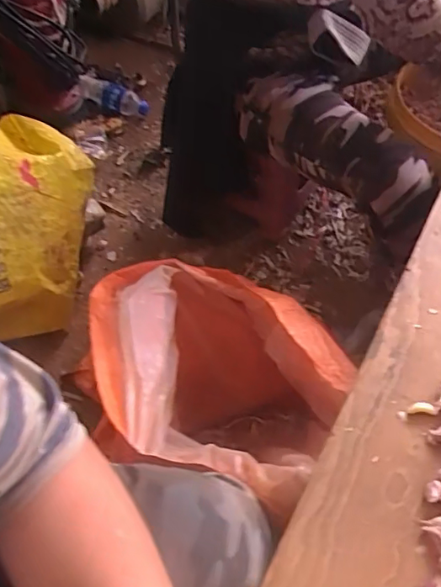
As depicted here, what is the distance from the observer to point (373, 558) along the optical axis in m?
0.423

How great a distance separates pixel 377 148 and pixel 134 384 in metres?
0.437

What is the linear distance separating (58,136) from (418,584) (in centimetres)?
91.5

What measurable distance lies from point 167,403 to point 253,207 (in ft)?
2.080

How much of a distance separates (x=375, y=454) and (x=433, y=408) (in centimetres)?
7.1

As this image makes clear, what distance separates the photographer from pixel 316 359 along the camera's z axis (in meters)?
0.600

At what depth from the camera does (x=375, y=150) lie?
2.318 feet

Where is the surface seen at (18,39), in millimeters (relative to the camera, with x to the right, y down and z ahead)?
(-423, -532, 1121)

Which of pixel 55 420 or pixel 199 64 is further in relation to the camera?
pixel 199 64

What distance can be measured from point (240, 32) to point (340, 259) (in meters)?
0.525

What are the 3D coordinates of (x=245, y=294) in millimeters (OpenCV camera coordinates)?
(34, 1, 719)

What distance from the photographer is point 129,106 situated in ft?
4.663

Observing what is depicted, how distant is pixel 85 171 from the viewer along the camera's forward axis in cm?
102.3

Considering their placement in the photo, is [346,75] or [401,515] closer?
[401,515]

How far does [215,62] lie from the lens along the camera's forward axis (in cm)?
120.5

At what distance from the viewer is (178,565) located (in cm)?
40.4

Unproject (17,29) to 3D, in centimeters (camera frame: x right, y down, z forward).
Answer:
(-41.8, -54.5, 110.3)

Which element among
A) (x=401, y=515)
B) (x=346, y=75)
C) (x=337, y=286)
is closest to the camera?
(x=401, y=515)

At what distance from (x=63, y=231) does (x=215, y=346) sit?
36.6cm

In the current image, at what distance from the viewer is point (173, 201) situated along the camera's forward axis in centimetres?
129.8

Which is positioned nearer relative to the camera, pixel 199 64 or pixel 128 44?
pixel 199 64

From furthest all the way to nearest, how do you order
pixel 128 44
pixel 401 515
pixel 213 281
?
pixel 128 44 > pixel 213 281 > pixel 401 515

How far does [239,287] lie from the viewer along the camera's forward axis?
2.385 ft
